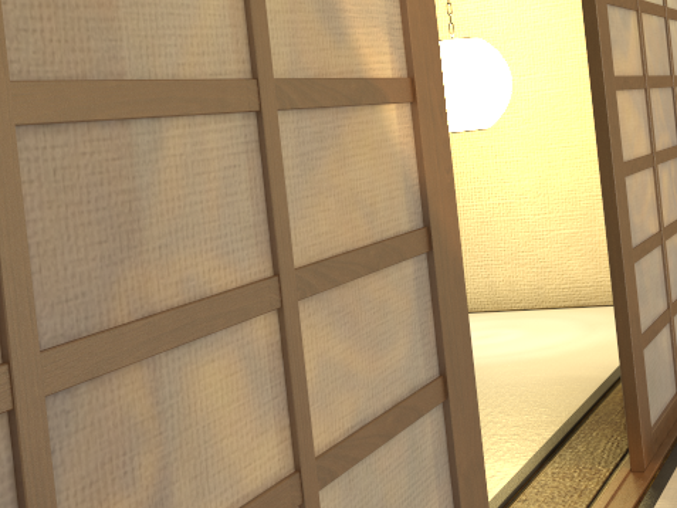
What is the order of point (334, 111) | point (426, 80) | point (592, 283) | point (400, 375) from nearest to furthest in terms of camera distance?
point (334, 111) → point (400, 375) → point (426, 80) → point (592, 283)

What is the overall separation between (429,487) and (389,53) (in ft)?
1.66

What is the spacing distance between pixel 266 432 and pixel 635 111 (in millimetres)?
1809

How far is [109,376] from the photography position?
3.06ft

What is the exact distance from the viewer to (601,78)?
2.43 metres

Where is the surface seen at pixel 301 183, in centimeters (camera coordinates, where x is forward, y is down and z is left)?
(123, -7, 4)

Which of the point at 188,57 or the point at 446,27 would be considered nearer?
the point at 188,57

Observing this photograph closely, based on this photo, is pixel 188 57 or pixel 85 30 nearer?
pixel 85 30

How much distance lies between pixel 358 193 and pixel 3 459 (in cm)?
60

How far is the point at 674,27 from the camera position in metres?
3.30

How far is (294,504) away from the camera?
1.17m

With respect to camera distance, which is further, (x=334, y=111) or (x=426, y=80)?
(x=426, y=80)

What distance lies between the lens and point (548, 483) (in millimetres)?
2526

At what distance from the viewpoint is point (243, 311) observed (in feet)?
3.61

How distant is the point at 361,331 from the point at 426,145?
29 centimetres

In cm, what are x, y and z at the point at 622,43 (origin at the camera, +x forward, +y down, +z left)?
(266, -45, -61)

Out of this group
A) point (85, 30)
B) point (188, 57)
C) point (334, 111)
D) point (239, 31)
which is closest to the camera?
point (85, 30)

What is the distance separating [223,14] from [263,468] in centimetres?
40

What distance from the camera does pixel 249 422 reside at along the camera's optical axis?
3.65 ft

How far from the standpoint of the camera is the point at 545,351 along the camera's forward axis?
12.6 feet

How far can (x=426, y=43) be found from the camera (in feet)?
5.04

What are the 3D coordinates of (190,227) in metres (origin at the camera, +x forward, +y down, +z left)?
(1.04, -0.02, 0.12)

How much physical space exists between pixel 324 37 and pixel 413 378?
1.36ft
